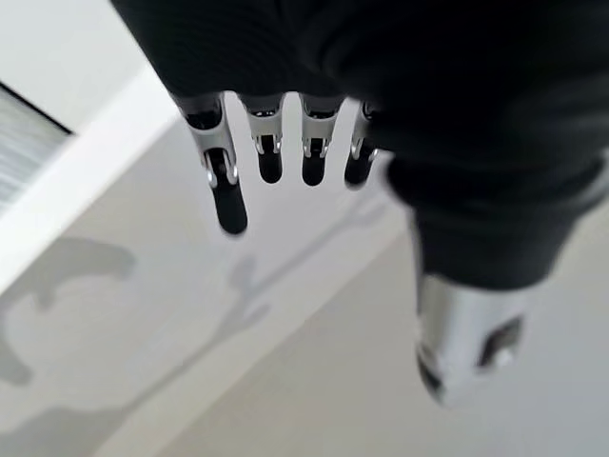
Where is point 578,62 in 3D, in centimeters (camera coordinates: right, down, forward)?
(3.9, -2.7, 4.3)

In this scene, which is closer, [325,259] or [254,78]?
[254,78]

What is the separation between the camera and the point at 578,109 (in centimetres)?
4.8

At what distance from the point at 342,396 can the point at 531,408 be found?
0.937 feet

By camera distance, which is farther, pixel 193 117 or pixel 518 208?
pixel 193 117

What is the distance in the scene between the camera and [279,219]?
1.275ft

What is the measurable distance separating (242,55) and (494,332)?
113 millimetres

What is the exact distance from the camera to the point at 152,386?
1.454ft

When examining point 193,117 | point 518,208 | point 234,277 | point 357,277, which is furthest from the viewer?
point 357,277

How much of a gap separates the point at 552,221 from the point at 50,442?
592 mm

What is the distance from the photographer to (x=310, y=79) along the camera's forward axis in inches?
3.16

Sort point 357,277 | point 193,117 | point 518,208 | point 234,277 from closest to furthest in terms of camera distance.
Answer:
point 518,208, point 193,117, point 234,277, point 357,277

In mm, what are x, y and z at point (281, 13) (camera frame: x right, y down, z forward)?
(-6, -45, 58)

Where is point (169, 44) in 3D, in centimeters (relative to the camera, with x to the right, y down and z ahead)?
(-3.2, -4.6, 6.8)

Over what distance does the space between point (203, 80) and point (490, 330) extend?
118 mm

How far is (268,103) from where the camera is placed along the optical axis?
0.114 meters

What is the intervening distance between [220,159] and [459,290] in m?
0.117

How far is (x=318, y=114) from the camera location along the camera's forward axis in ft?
0.538

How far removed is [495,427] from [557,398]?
0.094 m

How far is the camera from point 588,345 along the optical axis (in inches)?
16.77

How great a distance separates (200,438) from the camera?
23.47 inches

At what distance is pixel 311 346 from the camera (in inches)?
23.16
